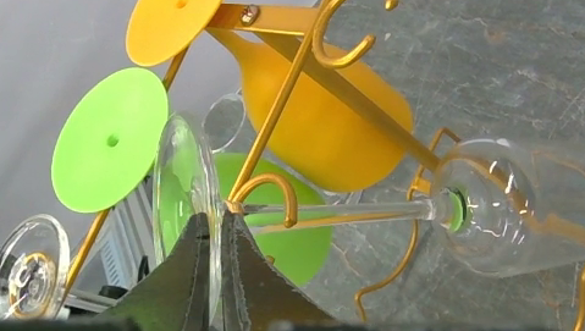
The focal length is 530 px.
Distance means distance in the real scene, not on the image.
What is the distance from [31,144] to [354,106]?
626 millimetres

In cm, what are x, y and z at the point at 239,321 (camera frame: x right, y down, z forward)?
(-0.8, 2.2, 7.5)

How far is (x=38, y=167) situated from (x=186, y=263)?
2.532 ft

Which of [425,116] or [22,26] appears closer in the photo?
[425,116]

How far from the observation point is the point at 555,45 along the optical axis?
19.73 inches

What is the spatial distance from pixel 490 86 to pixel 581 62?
75 millimetres

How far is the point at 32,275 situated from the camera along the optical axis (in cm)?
23.5

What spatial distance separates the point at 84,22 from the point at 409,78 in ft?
1.393

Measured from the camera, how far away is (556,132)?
47.0cm

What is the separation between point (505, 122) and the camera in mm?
503

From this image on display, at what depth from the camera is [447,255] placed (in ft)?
1.608

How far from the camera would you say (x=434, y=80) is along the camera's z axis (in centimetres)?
56.8

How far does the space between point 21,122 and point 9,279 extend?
55.5 cm

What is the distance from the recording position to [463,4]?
22.87 inches

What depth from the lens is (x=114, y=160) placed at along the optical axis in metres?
0.235

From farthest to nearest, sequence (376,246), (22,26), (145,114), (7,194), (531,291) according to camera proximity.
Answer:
(7,194), (22,26), (376,246), (531,291), (145,114)

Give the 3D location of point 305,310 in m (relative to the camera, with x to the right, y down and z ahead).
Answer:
(0.002, 0.022, 0.082)

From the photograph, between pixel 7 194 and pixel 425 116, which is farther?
pixel 7 194

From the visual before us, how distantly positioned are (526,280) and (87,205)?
355 millimetres

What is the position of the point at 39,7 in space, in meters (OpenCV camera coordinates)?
(-0.325, -0.203, 0.640)

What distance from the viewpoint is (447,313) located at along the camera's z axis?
1.538 ft

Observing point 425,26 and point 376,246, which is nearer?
point 376,246

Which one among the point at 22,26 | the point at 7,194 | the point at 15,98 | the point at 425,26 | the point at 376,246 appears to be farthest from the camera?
the point at 7,194
